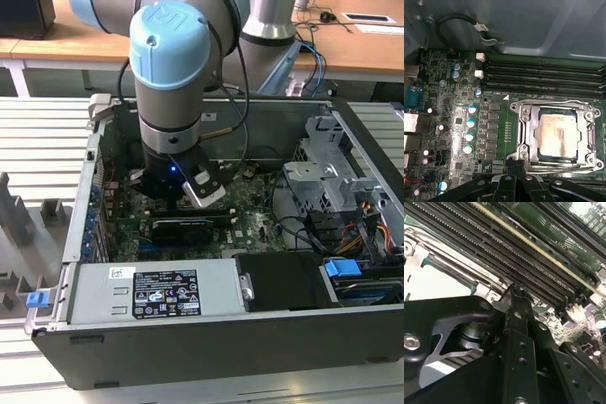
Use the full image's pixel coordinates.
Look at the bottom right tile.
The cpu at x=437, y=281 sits 6.4 inches from the camera.
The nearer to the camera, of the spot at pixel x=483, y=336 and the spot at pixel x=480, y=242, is the spot at pixel x=483, y=336.
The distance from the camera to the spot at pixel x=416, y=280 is 6.5 inches.
